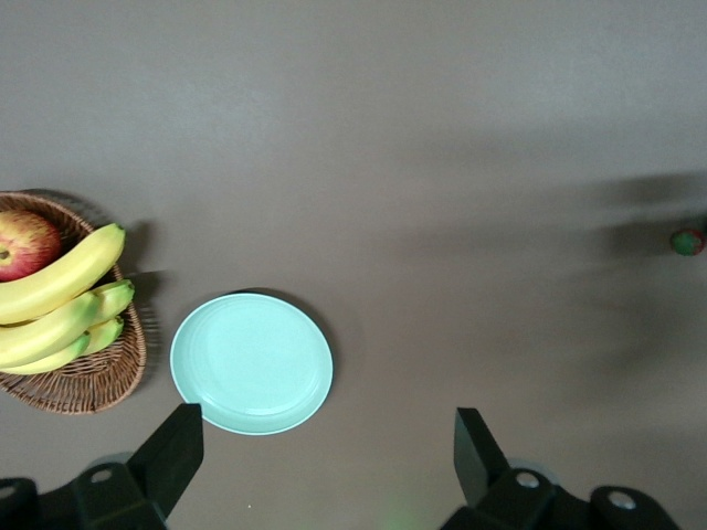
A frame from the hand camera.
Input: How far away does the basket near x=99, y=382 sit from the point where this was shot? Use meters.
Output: 0.542
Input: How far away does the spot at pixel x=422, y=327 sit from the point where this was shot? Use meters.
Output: 0.538
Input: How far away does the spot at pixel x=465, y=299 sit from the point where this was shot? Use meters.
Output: 0.527
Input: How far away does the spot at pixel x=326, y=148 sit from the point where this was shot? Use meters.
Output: 0.470
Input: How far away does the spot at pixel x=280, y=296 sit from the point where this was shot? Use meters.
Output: 0.523
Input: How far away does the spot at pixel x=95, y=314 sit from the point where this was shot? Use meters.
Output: 0.444
